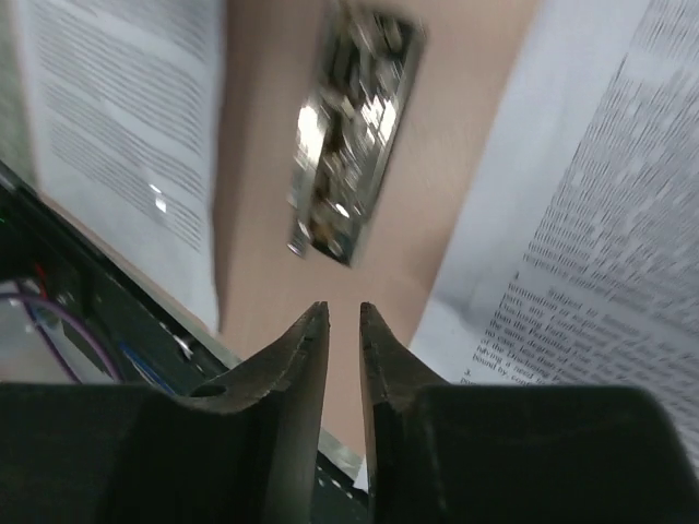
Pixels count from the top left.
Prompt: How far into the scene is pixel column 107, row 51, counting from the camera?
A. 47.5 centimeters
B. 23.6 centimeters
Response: B

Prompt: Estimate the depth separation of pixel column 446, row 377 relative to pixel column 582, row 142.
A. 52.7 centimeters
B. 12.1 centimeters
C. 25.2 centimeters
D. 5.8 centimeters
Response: D

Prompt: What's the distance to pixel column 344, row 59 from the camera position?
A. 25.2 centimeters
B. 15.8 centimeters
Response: B

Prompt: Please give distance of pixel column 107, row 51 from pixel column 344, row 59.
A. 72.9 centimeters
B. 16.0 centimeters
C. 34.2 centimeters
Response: B

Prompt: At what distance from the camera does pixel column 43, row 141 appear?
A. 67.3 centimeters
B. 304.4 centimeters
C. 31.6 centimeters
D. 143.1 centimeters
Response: C

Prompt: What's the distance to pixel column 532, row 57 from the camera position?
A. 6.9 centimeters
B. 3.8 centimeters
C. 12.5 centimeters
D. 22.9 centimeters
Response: C

